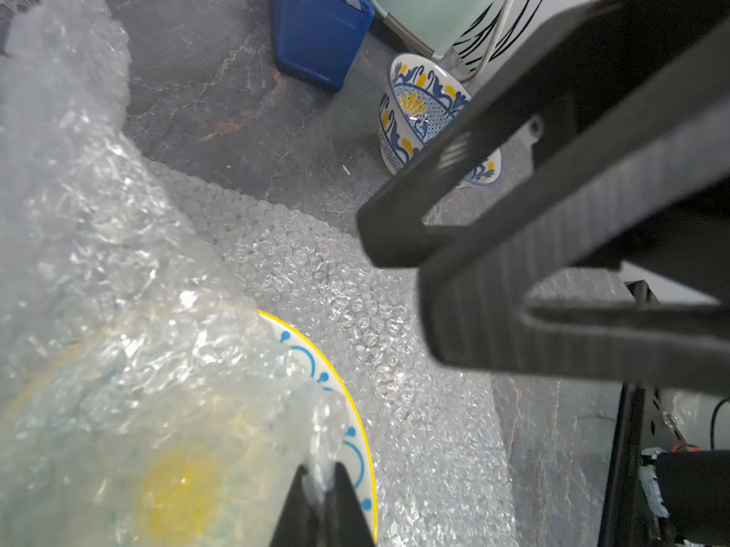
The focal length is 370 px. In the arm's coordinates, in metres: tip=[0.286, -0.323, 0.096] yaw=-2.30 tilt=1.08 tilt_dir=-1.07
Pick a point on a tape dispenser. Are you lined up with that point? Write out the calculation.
Tape dispenser: pixel (317, 23)
Where the gripper would land if it went straight down: (211, 476)
Offset right in the image ~ 0.026 m
Offset up in the image ~ 0.266 m
Image right, in the arm's axes = (cos(yaw), sin(yaw)) = (cos(-2.30), sin(-2.30)) = (-0.666, -0.746)
Image up, in the arm's axes = (-sin(yaw), cos(yaw)) = (0.746, -0.666)
Move = offset right * image right + offset up * image up = 0.026 * (-0.666, -0.746) + 0.266 * (0.746, -0.666) = (0.181, -0.197) m
Target = tip + move = (0.286, -0.323) + (0.181, -0.197) = (0.467, -0.520) m
Distance to move = sqrt(0.181**2 + (-0.197)**2) = 0.268 m
Lined up (within 0.02 m)? 0.268 >= 0.02, so no
